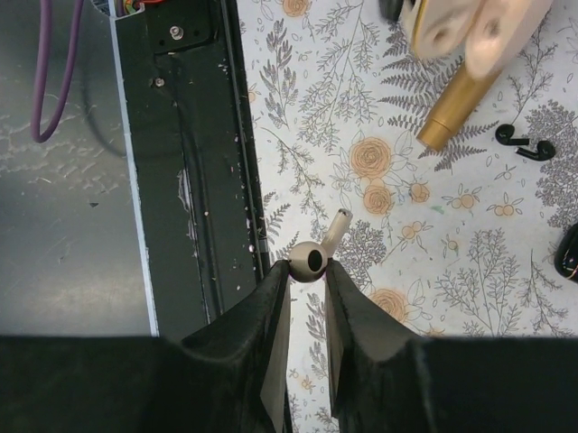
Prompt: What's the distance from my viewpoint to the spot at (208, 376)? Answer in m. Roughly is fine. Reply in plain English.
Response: In this image, the depth of the spot at (208, 376) is roughly 0.05m.

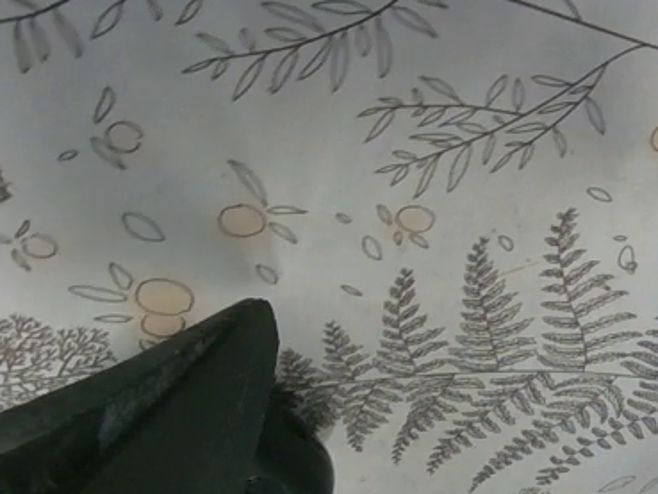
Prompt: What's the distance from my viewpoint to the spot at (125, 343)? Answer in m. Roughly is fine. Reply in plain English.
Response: In this image, the depth of the spot at (125, 343) is roughly 0.17m.

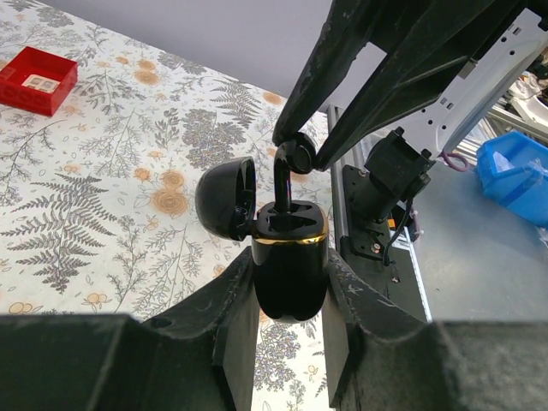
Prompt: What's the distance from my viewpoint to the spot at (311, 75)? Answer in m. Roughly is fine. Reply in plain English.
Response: In this image, the depth of the spot at (311, 75) is roughly 0.13m.

